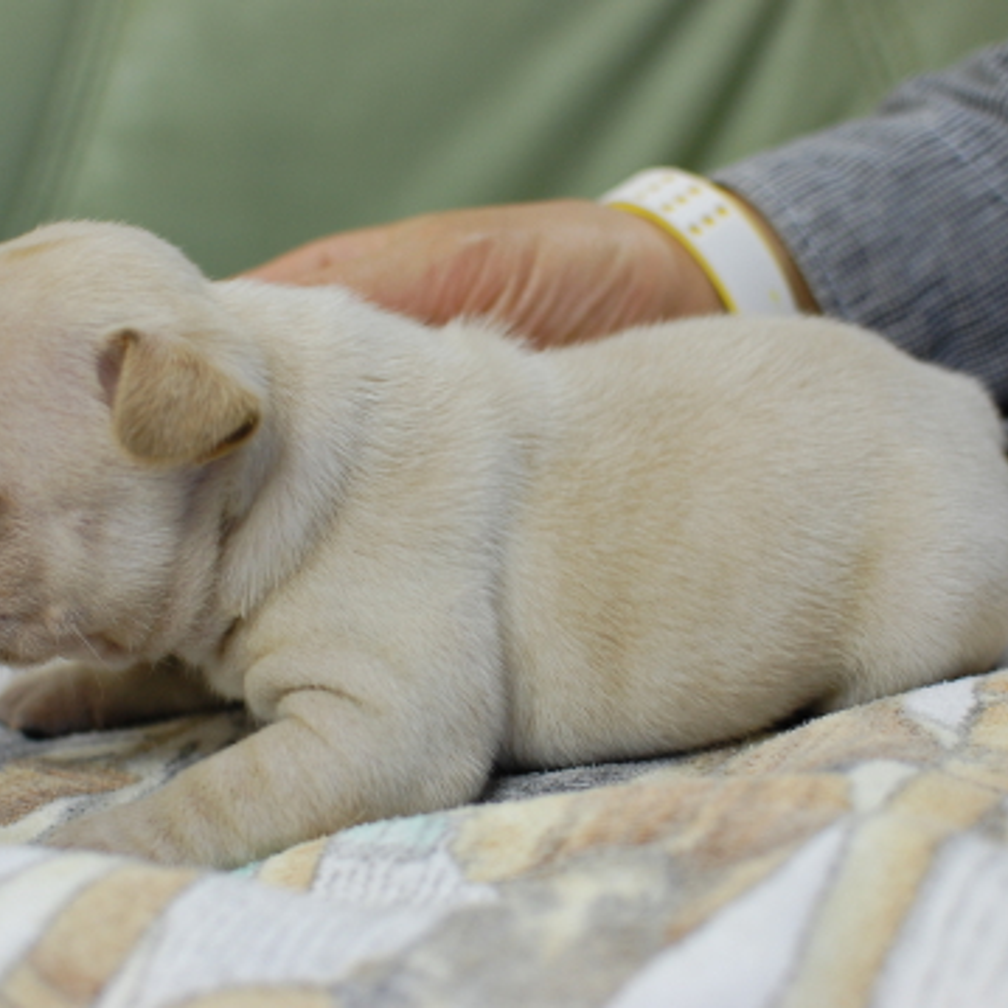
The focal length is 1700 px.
The white wristband and the cream puppy at [419, 534]: which of them is farther from the lens?
white wristband

